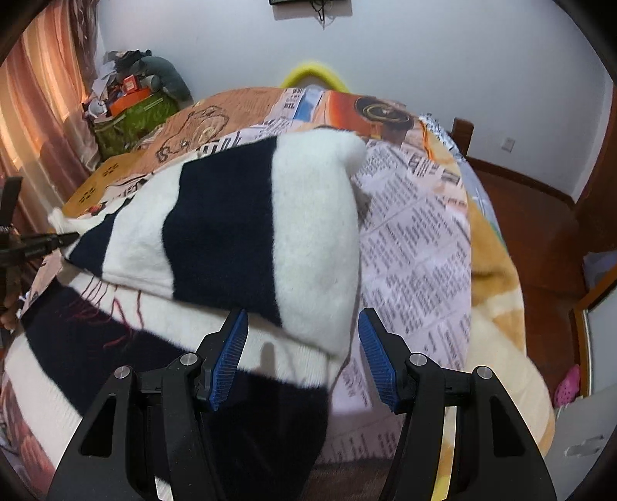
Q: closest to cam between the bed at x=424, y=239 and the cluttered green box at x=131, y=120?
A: the bed
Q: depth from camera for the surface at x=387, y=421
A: roughly 4.4 inches
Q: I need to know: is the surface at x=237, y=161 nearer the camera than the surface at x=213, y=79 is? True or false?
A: true
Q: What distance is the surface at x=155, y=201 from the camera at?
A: roughly 7.6 inches
